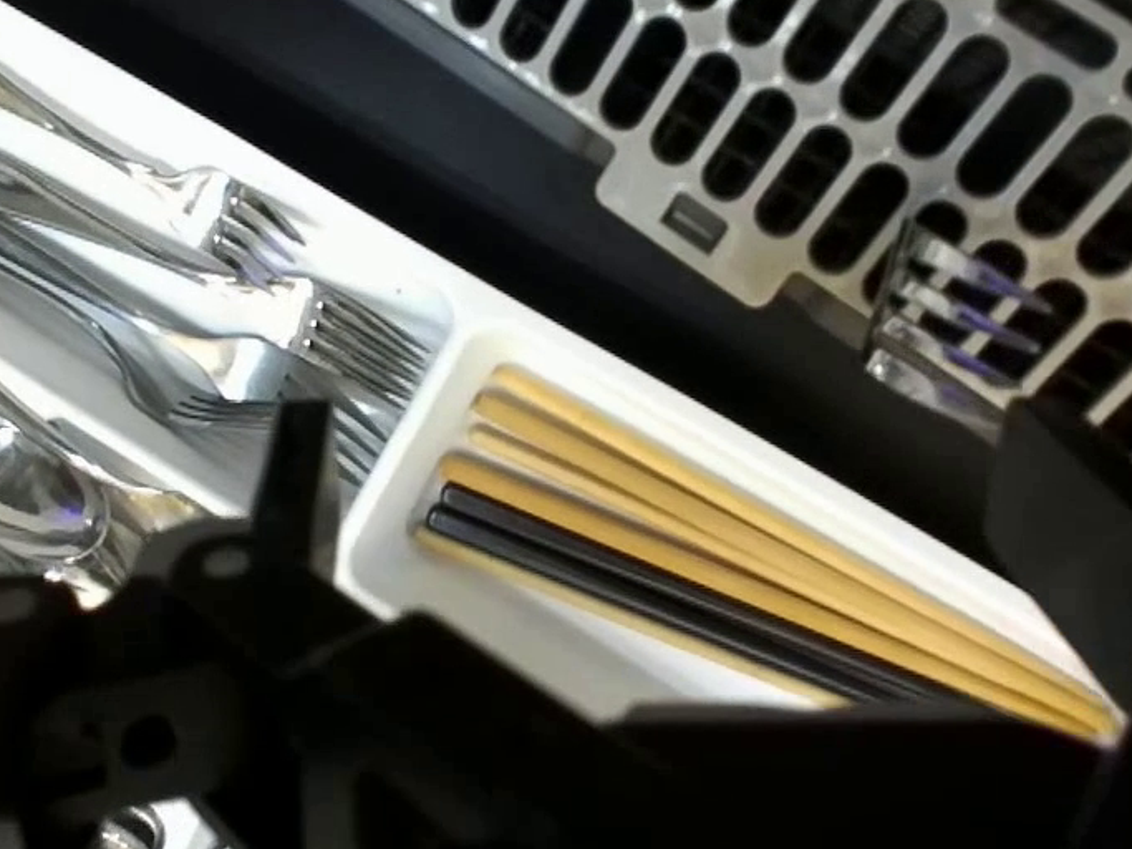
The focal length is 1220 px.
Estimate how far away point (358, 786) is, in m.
0.094
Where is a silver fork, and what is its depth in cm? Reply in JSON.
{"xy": [943, 297], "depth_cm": 22.3}
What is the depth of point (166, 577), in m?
0.114
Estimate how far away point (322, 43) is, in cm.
39.0
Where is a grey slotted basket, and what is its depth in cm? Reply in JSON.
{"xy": [832, 68], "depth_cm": 21.9}
